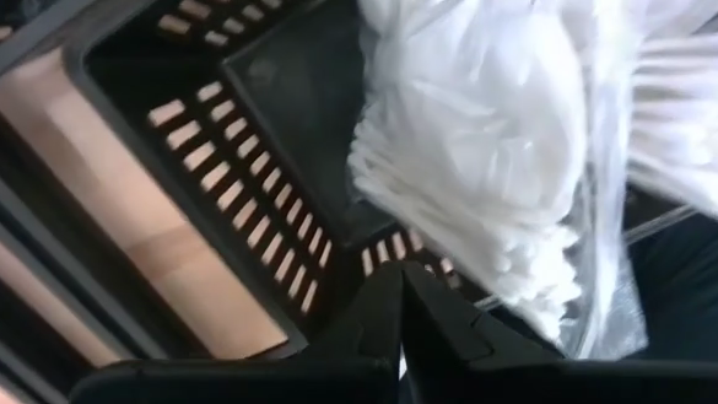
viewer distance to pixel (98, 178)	157 millimetres.
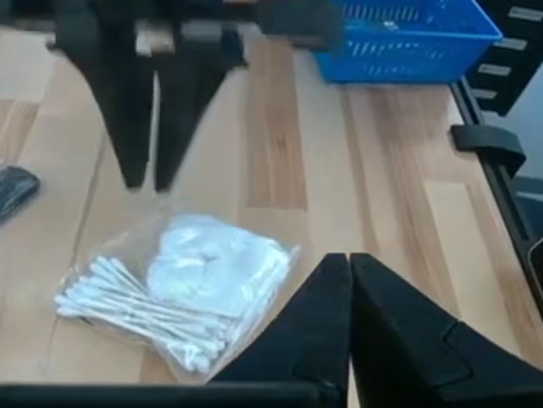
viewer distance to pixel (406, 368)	66 millimetres.
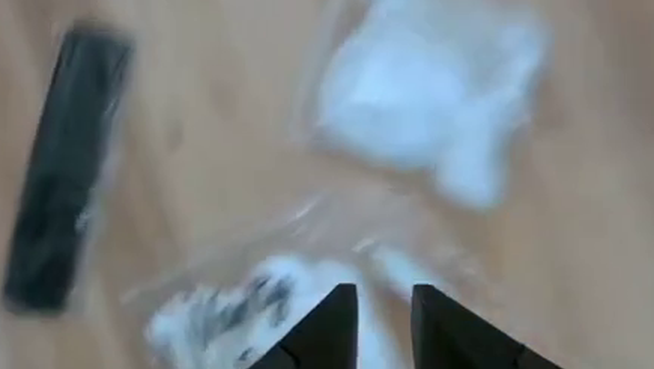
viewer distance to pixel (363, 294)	209 millimetres.
